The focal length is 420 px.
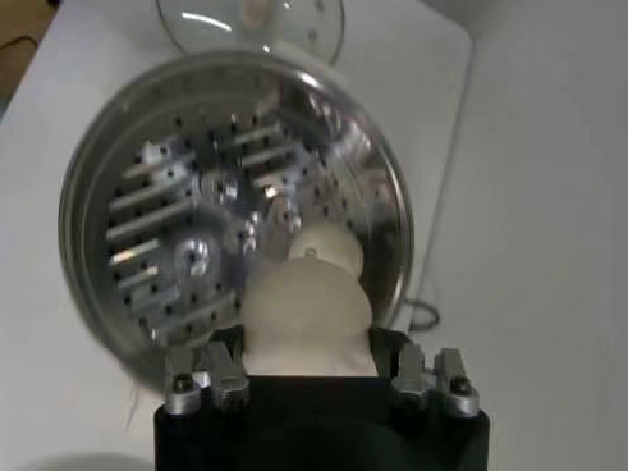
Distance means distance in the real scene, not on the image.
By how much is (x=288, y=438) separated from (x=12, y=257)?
469mm

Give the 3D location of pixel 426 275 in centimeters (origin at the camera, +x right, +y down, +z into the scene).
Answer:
(16.8, 6.1, 64.4)

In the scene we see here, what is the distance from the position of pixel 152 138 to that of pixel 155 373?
212 millimetres

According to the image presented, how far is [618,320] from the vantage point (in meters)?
0.371

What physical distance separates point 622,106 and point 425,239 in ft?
0.957

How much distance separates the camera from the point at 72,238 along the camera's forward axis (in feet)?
0.986

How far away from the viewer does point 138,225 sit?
37.0 cm

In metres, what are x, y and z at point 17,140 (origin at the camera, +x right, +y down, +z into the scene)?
(-0.353, -0.113, 0.473)

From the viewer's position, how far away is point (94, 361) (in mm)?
468

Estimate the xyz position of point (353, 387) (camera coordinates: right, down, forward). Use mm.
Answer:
(15, 57, 159)

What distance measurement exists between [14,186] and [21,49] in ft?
3.267

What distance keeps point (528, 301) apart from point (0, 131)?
63.2 centimetres

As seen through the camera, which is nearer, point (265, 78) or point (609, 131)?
point (265, 78)

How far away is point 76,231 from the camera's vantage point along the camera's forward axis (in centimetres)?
31.3

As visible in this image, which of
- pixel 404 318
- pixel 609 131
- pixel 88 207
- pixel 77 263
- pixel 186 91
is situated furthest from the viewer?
pixel 404 318

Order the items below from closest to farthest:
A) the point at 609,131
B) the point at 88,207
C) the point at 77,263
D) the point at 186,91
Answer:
the point at 77,263, the point at 88,207, the point at 186,91, the point at 609,131

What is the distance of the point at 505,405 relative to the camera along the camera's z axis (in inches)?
17.25

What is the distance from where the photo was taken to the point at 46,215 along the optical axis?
47.2 cm

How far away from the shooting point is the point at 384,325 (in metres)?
0.366

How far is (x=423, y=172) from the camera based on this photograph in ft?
2.223

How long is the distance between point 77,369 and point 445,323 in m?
0.464

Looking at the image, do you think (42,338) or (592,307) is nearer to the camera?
(592,307)

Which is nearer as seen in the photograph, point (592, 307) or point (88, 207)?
point (88, 207)
